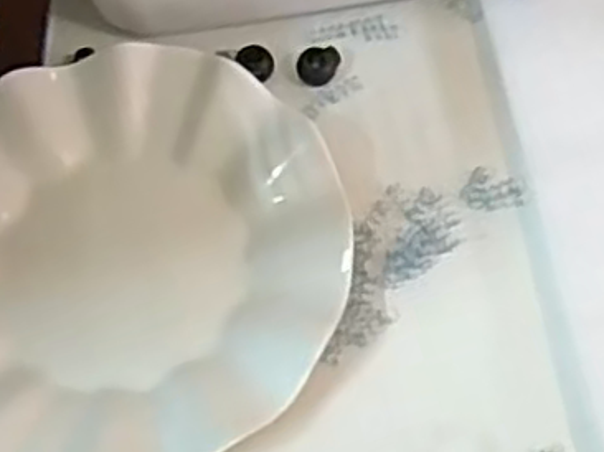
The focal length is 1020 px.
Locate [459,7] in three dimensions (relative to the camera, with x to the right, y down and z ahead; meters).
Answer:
(0.074, -0.103, 0.474)

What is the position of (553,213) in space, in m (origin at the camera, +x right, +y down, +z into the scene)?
(0.103, -0.005, 0.418)

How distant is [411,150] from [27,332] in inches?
6.87

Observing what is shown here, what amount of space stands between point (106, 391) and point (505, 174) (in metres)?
0.184

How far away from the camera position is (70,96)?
0.442 metres

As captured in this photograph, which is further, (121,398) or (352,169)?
(352,169)

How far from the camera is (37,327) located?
0.411 m

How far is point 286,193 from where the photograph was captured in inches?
16.57

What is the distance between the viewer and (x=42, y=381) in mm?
397

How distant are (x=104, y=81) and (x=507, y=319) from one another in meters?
0.198

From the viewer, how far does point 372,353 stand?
0.400 metres

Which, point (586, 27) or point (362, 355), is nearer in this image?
point (362, 355)

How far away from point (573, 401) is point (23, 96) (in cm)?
25.7

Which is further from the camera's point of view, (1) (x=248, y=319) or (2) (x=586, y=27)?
(2) (x=586, y=27)

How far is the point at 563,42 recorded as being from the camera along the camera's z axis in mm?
456

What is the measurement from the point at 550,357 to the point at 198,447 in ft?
0.452

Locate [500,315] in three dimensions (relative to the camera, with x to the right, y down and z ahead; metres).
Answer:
(0.078, 0.035, 0.404)

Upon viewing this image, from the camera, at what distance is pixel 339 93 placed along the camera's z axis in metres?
0.456

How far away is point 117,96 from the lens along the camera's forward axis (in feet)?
1.457

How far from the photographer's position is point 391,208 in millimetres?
427

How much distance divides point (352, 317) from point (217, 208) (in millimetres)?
74
